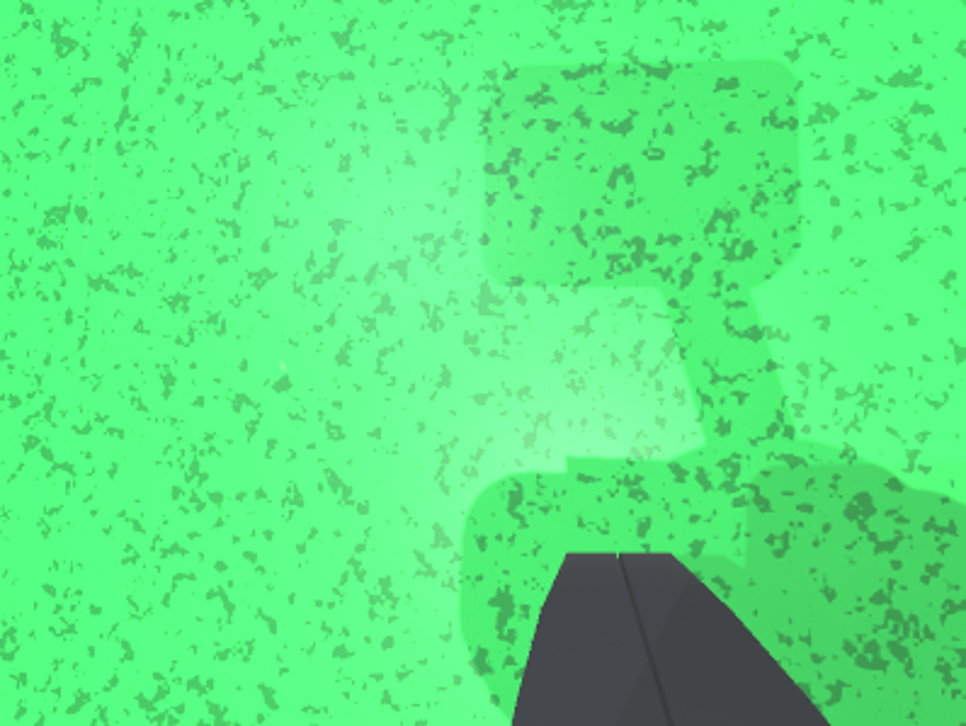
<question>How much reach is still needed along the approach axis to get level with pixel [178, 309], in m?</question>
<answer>0.059 m</answer>
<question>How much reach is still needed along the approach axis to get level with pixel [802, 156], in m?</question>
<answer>0.054 m</answer>
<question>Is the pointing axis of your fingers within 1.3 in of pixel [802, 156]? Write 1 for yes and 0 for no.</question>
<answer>0</answer>
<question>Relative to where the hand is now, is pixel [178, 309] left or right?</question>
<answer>left</answer>
